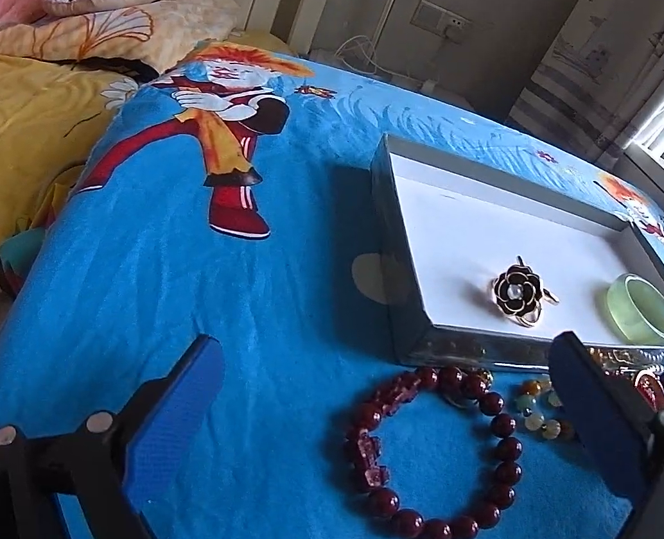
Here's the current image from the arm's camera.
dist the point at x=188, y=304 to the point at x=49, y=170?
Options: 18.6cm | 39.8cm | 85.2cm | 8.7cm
39.8cm
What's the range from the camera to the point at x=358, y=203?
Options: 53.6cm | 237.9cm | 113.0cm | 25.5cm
25.5cm
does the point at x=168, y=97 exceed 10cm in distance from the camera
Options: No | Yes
Yes
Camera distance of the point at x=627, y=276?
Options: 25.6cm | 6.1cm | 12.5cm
25.6cm
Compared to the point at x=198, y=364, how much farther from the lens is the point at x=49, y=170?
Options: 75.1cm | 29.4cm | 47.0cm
29.4cm
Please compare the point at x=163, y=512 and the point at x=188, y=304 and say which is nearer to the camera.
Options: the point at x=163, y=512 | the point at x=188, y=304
the point at x=163, y=512
